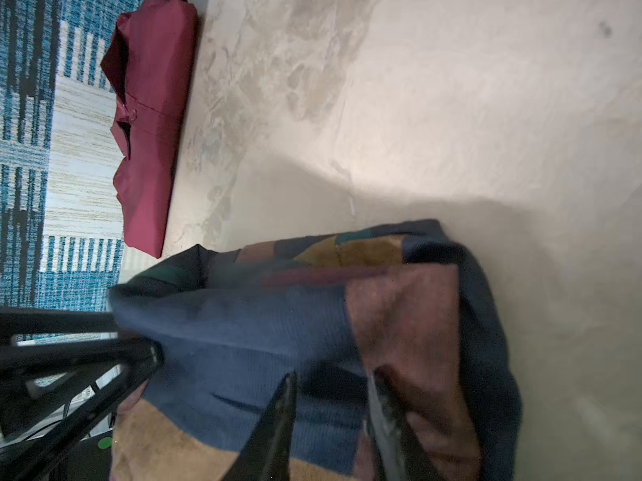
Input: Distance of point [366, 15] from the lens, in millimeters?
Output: It's 126 mm away.
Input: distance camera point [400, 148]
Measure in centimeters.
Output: Approximately 11.0 cm.
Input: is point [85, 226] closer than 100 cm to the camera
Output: Yes.
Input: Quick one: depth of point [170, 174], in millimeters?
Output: Depth: 304 mm.
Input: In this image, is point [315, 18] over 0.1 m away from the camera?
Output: Yes.
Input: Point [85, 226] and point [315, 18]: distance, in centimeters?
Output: About 58.3 cm, straight-line.
